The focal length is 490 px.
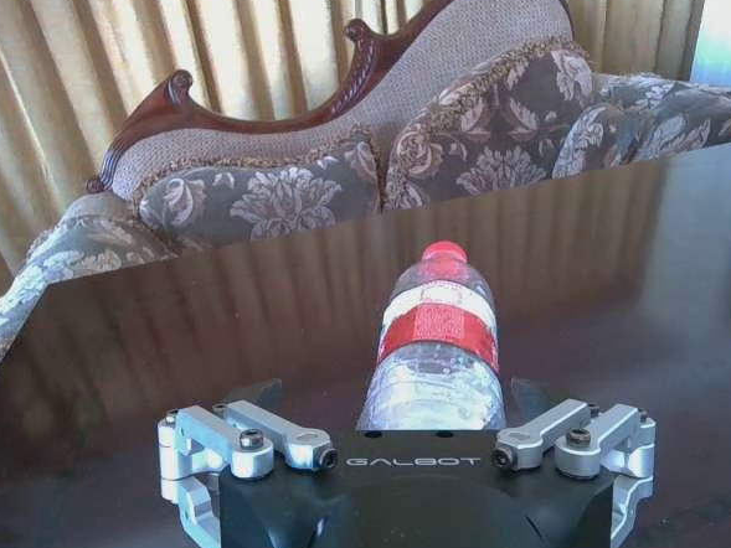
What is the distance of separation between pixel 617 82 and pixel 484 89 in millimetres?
455

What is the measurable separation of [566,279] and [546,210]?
0.129 meters

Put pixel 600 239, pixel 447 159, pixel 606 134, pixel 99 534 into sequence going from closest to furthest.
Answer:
pixel 99 534 < pixel 600 239 < pixel 606 134 < pixel 447 159

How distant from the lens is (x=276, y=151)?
1.529m

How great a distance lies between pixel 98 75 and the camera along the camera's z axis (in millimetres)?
1842

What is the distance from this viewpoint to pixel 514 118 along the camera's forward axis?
1.477 meters

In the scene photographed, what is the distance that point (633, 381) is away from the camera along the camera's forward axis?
0.269 m

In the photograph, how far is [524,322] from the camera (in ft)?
1.064

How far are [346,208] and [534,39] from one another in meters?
0.866

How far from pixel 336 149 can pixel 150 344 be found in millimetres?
1178

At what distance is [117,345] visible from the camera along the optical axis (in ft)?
1.168

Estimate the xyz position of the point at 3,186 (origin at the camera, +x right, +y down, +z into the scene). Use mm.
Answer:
(-1392, -336, 1886)

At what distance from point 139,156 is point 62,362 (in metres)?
1.256

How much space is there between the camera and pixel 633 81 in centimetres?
149.2

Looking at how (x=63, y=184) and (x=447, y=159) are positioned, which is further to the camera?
(x=63, y=184)

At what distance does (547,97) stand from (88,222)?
1340 mm

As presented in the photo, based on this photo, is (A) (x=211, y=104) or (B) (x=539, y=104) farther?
(A) (x=211, y=104)

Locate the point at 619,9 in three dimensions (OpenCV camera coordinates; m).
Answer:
(1.237, -1.288, 2.341)

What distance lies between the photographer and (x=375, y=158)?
1486 mm

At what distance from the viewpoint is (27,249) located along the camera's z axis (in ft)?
6.540

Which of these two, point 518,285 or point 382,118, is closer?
point 518,285

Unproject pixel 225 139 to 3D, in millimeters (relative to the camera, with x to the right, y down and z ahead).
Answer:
(-429, -413, 1503)

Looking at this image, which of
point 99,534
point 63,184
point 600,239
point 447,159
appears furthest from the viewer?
point 63,184
